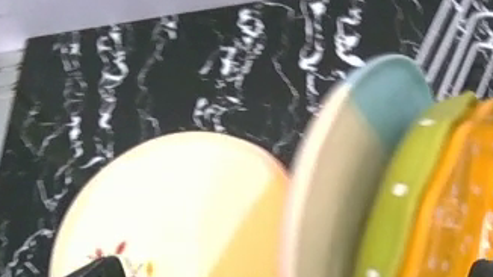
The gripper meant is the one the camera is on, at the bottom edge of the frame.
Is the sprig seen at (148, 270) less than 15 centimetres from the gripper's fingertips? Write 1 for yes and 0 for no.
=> 0
